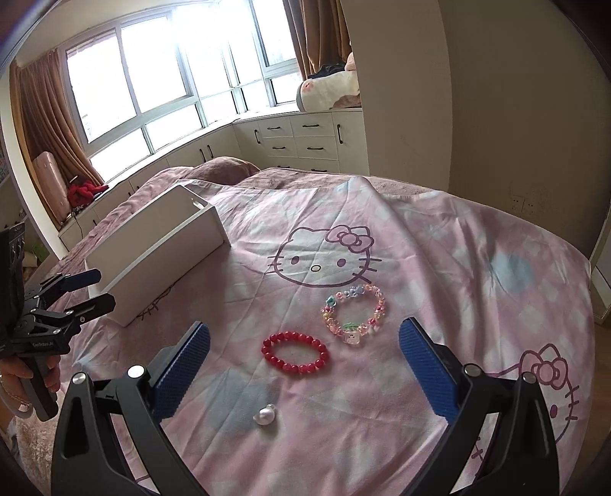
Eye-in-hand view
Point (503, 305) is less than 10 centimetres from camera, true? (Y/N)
N.
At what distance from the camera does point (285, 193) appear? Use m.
0.539 metres.
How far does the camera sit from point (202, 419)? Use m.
0.206 metres.
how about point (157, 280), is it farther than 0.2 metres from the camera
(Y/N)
Y.
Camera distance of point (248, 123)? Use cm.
173.9 centimetres.
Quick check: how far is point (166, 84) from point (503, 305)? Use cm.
291.0 centimetres.
